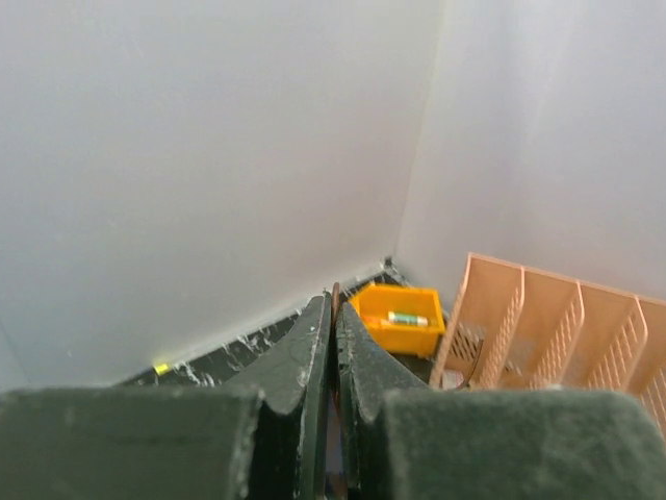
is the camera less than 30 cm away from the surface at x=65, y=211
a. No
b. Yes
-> a. No
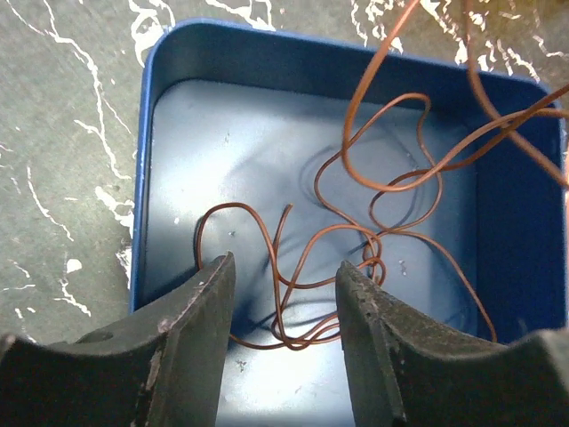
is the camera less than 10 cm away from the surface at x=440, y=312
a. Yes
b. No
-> b. No
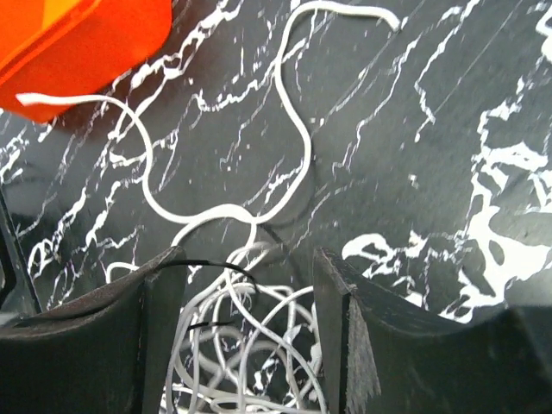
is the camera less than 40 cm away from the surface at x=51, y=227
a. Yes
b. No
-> a. Yes
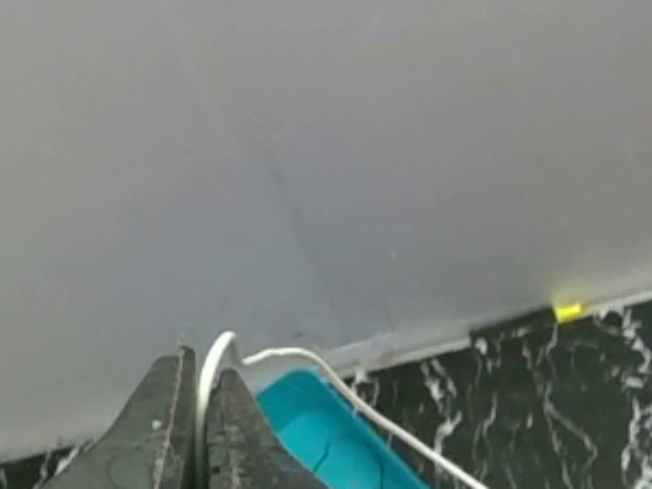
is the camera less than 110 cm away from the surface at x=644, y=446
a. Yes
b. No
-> a. Yes
